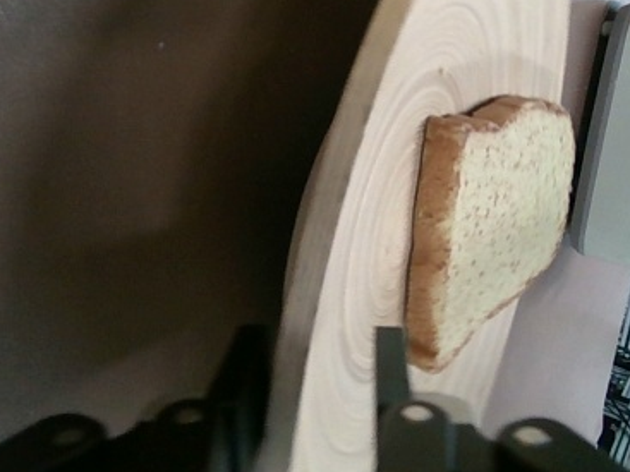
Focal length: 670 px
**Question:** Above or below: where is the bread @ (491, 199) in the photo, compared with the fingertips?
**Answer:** above

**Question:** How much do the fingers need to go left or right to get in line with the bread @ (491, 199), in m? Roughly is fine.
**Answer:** right: 0.06m

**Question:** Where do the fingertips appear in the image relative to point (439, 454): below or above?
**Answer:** above

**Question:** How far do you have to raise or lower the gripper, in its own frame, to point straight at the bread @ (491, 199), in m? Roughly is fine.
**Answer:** up: 0.03m

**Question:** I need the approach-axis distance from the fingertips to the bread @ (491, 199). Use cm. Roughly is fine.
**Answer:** 10cm

